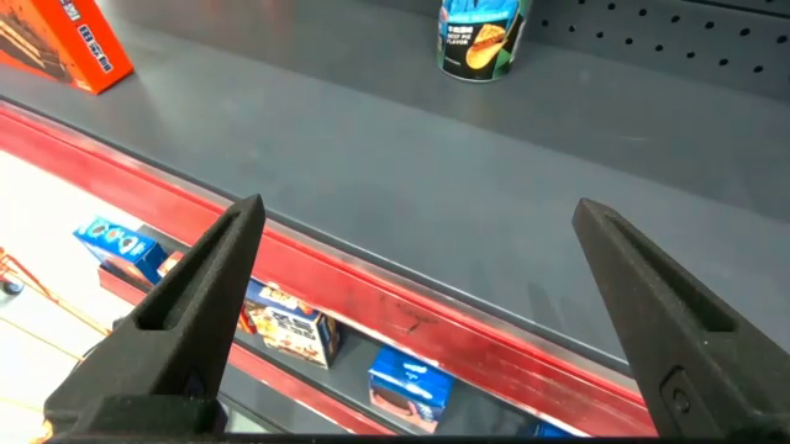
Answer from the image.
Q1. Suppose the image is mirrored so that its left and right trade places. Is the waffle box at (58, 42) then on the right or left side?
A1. right

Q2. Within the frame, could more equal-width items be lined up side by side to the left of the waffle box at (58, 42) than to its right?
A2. no

